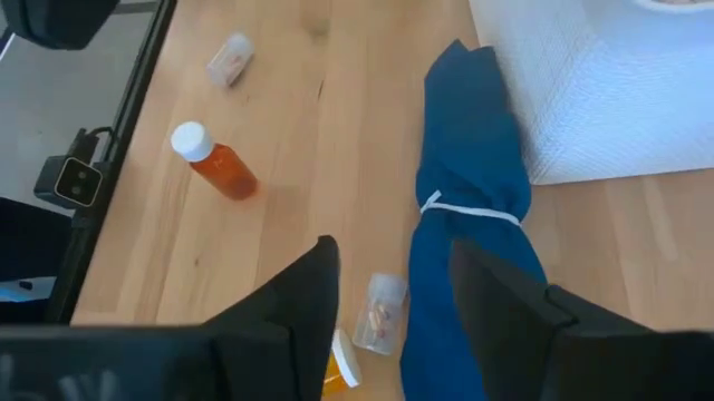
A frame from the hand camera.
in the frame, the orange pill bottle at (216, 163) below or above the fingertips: above
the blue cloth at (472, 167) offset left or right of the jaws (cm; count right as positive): +7.4
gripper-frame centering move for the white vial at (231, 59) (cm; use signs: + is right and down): (-16.2, -6.0)
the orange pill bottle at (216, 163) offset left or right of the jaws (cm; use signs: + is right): -13.1
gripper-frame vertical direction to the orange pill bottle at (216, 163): down
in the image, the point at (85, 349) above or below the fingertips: below
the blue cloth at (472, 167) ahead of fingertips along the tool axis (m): 0.159
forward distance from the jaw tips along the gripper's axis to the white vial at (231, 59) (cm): 36.6
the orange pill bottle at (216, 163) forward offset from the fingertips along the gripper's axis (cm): 20.5
